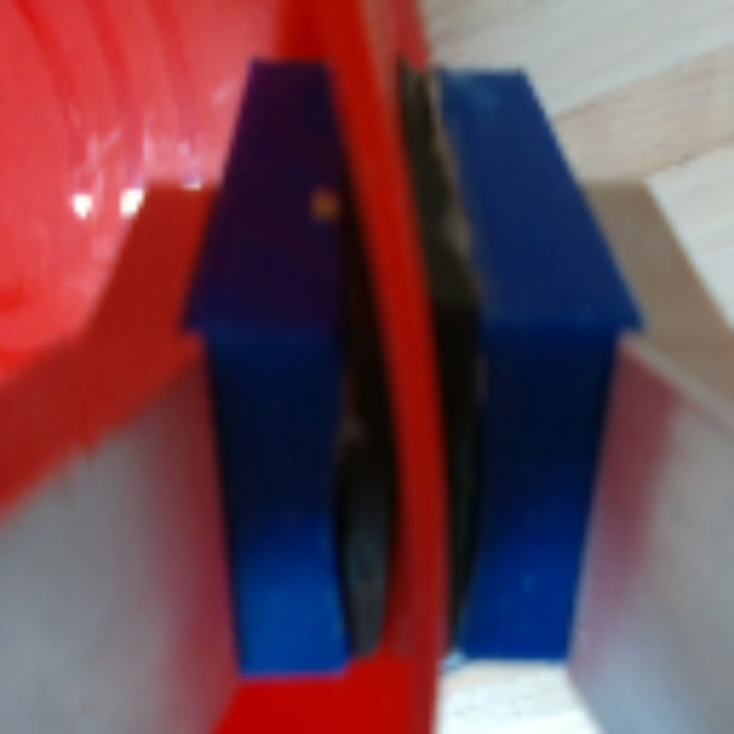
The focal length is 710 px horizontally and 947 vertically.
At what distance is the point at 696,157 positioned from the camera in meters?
0.34

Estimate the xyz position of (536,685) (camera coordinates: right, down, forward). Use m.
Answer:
(0.110, 0.157, 0.466)

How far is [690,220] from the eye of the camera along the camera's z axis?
35.0 centimetres

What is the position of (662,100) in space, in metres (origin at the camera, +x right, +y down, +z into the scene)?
(0.137, -0.092, 0.332)

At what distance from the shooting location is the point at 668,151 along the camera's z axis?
34.0 centimetres

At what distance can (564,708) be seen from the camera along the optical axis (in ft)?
1.55

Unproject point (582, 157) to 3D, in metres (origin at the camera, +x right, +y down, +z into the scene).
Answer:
(0.103, -0.075, 0.344)

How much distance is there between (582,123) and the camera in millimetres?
337

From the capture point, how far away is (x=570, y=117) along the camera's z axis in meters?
0.34

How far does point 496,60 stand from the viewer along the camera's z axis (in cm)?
33.0

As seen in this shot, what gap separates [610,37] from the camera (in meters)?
0.32

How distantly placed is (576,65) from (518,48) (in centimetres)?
2.7

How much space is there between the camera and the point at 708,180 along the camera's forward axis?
343 millimetres

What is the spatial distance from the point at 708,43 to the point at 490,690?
1.042ft
